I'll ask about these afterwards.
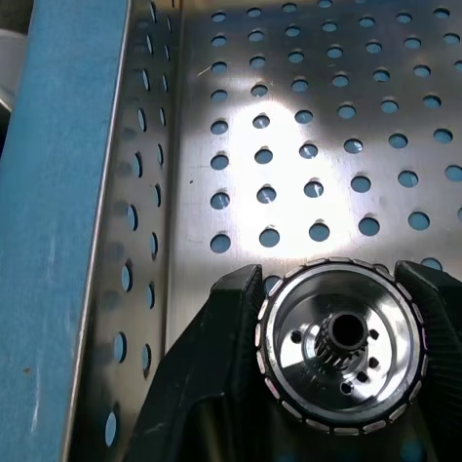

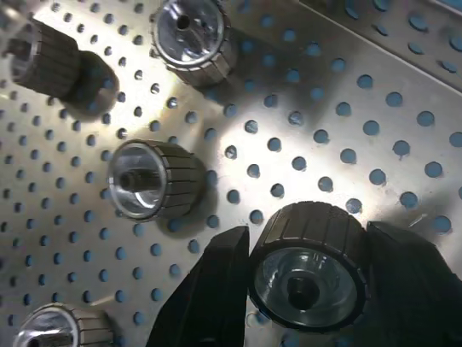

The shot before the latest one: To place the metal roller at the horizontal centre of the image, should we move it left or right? left
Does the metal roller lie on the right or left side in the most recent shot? left
